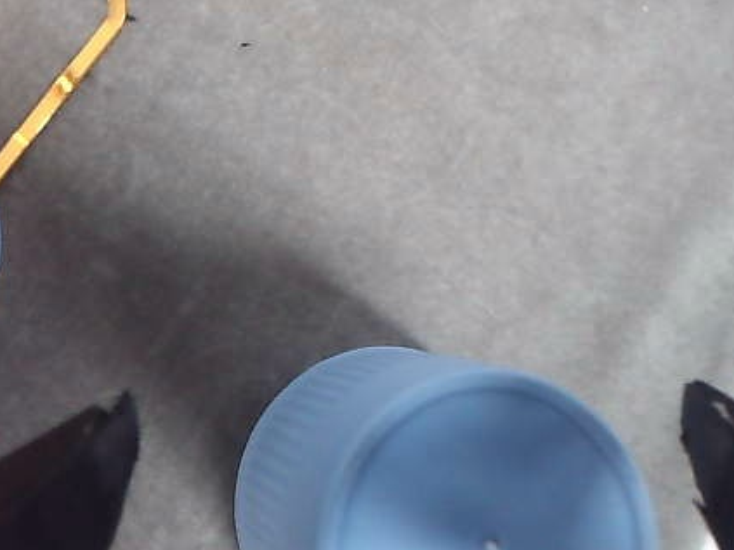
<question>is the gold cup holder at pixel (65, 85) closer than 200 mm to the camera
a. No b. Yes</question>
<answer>a</answer>
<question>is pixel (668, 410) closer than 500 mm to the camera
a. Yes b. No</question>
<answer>a</answer>
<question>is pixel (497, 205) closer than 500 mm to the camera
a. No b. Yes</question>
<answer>b</answer>
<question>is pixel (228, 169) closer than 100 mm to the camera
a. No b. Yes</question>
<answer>a</answer>
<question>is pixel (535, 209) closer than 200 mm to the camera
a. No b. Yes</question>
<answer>a</answer>
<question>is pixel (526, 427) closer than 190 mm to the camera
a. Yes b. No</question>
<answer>a</answer>
